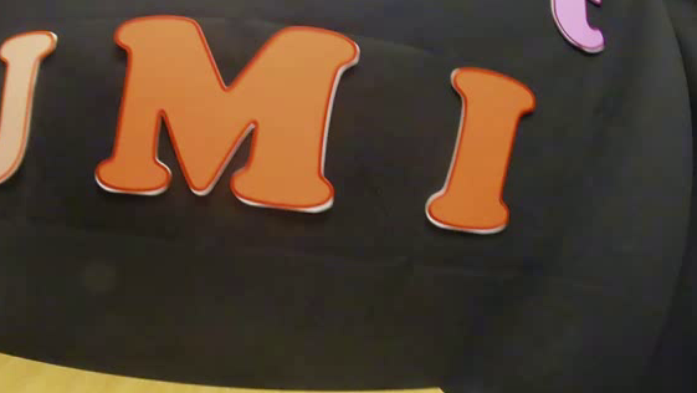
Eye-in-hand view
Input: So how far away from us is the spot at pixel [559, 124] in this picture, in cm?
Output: 64.0 centimeters, roughly.
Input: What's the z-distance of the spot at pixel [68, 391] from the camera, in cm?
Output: It's about 46.8 centimeters away.
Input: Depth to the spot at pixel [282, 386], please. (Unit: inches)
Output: It's roughly 25.0 inches from the lens.
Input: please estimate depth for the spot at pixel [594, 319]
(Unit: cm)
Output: 74.0 centimeters, roughly.
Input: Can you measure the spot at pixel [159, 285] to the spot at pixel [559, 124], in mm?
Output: My estimate is 744 millimeters.
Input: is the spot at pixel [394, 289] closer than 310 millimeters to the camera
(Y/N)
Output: N.
